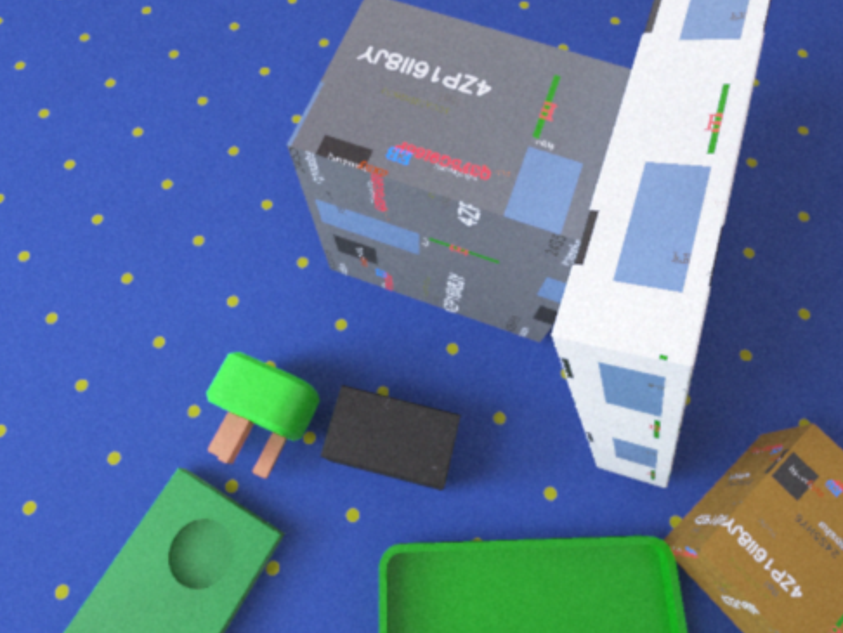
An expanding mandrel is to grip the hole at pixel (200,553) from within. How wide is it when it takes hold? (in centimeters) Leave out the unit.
2.7
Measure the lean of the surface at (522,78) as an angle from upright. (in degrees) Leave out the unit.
90
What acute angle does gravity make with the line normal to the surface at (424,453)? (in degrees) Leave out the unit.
0
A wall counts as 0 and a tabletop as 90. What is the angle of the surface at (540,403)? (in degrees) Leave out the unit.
90
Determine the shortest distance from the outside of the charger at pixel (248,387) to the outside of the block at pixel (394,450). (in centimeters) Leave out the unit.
1.0
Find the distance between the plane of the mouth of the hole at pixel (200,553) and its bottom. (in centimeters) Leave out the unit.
0.4
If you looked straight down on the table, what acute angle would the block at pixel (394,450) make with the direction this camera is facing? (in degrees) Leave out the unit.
78
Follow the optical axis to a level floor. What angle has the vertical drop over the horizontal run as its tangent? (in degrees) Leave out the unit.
72
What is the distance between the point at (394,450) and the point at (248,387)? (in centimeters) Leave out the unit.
6.3
